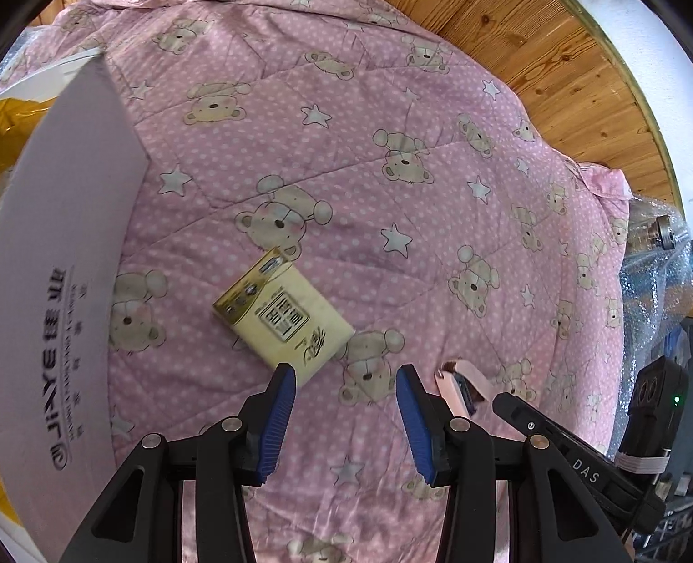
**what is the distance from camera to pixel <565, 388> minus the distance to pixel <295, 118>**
73 mm

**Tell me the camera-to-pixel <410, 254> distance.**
222 mm

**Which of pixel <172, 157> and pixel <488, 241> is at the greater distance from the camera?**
Pixel <488, 241>

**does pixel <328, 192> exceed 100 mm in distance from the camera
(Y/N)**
Y

